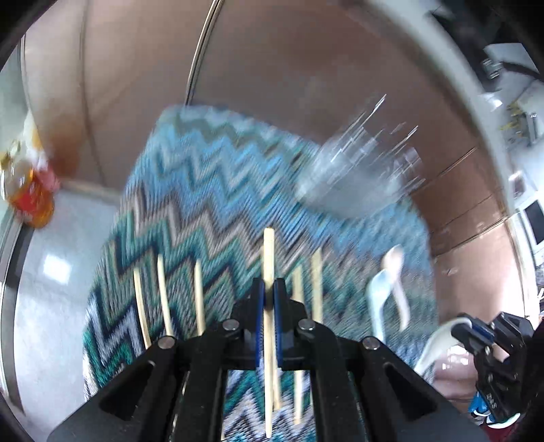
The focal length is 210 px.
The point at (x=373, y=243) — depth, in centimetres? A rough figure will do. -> I'd estimate 32 cm.
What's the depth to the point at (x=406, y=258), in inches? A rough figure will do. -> The camera is 14 in from the point at (x=406, y=258).
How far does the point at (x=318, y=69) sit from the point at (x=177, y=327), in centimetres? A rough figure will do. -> 38 cm or so.
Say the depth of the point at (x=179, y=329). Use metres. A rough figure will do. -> Maybe 0.17 m.
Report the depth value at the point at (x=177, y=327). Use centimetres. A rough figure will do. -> I'd say 17 cm.
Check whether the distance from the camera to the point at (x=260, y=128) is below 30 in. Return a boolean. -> True
